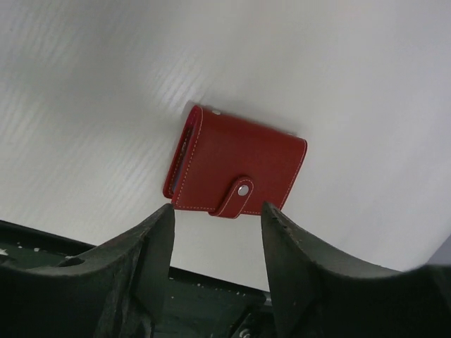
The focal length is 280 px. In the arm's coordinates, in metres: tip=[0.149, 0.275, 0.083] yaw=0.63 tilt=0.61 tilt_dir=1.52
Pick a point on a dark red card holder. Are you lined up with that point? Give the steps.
Dark red card holder: pixel (234, 163)
Spot straight below the gripper: (188, 170)
Gap right in the image ≈ 0.037 m
Gap up in the image ≈ -0.001 m
Image right, in the arm's axes = (cos(yaw), sin(yaw)) = (cos(0.63), sin(0.63)) = (0.808, 0.589)
Image up, in the arm's axes = (-sin(yaw), cos(yaw)) = (-0.589, 0.808)
Move = gap right × image right + gap up × image up = 0.037 × (0.808, 0.589) + (-0.001) × (-0.589, 0.808) = (0.030, 0.021) m
New position = tip + move = (0.149, 0.275) + (0.030, 0.021) = (0.179, 0.296) m
Length of the move = √(0.030² + 0.021²) = 0.037 m
Lined up (within 0.02 m)? 0.037 ≥ 0.02, so no
